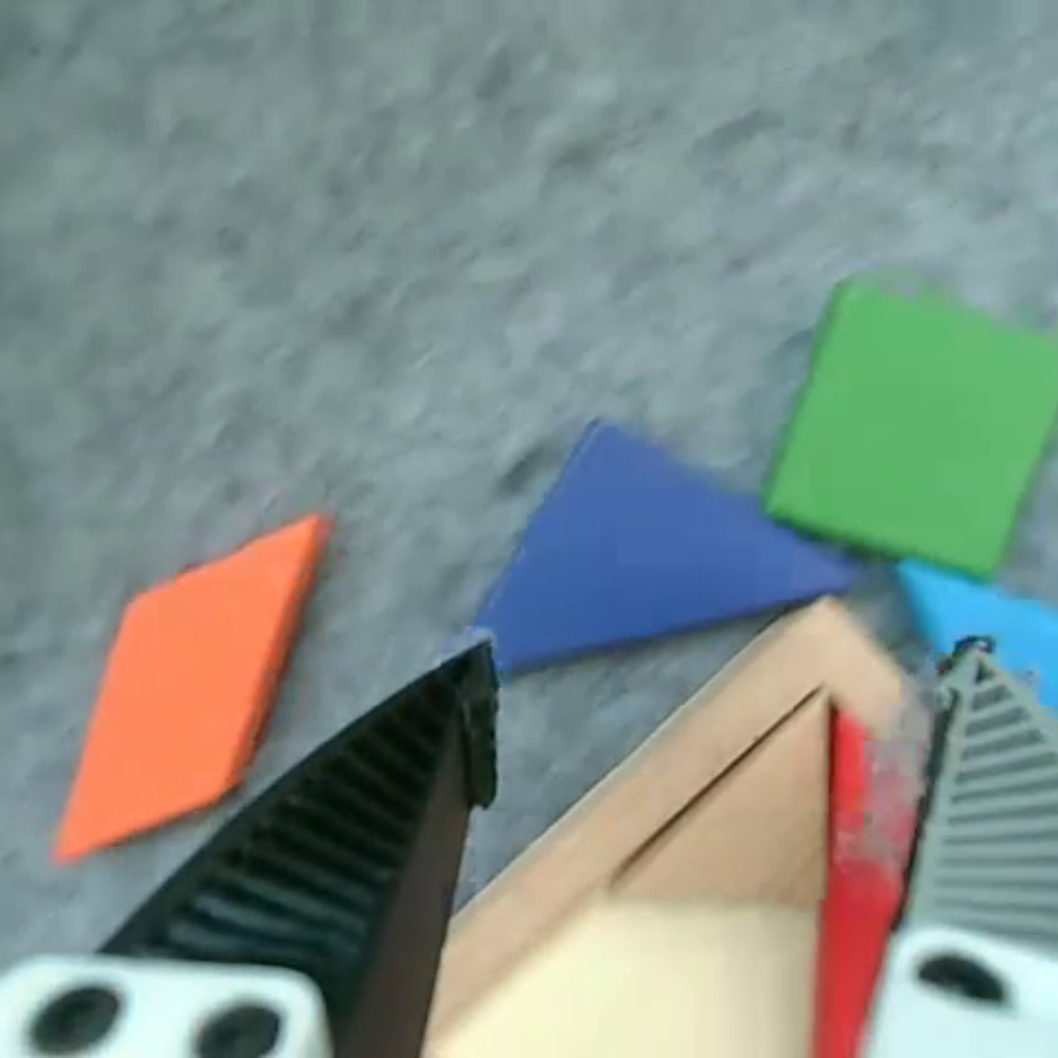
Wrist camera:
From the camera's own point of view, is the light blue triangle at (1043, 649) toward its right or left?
Right
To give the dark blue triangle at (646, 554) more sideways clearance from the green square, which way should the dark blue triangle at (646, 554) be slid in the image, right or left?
Left
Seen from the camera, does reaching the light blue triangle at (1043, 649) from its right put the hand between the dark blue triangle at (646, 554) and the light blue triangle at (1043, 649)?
No
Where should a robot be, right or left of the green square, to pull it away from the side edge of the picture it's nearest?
Left
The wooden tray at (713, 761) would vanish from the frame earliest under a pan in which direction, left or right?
Left
